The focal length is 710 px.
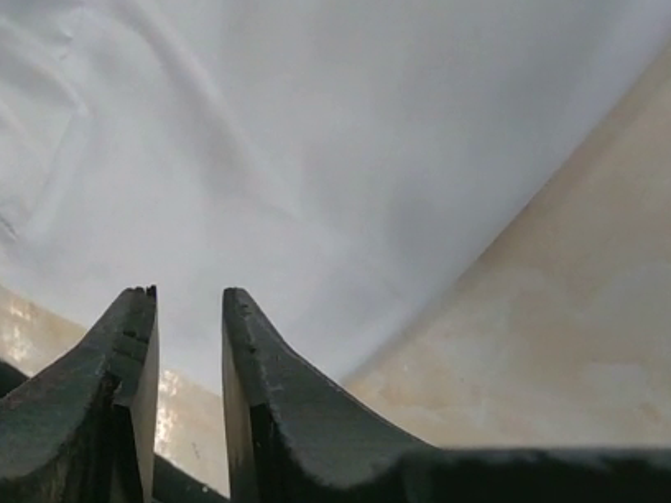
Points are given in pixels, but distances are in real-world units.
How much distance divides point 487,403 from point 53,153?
0.511 ft

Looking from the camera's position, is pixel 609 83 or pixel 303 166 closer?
pixel 609 83

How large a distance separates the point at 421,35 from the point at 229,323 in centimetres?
9.3

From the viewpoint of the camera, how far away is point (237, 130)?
201 millimetres

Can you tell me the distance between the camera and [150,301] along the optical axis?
0.130 metres

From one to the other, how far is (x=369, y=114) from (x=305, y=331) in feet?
0.222

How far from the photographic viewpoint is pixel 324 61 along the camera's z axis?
18.6 cm

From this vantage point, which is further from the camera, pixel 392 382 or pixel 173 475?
pixel 173 475

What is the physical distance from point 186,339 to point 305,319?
0.045 meters

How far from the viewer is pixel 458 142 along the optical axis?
18.1cm

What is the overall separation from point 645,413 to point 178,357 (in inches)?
5.28

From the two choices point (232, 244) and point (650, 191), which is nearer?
point (650, 191)

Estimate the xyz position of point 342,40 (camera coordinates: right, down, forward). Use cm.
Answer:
(0.2, -5.4, 18.3)

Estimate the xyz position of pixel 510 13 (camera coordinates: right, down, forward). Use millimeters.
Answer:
(39, -54, 167)

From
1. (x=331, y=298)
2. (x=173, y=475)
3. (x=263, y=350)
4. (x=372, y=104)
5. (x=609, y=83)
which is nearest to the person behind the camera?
(x=263, y=350)

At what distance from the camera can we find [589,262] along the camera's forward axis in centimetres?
17.9

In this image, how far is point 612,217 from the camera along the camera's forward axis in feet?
0.570

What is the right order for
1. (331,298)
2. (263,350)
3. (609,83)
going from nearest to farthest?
(263,350)
(609,83)
(331,298)

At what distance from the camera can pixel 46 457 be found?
0.061 meters

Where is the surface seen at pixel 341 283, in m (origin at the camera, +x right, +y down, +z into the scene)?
(0.001, 0.009, 0.204)

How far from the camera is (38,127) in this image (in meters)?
0.229

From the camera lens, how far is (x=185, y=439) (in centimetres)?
24.6
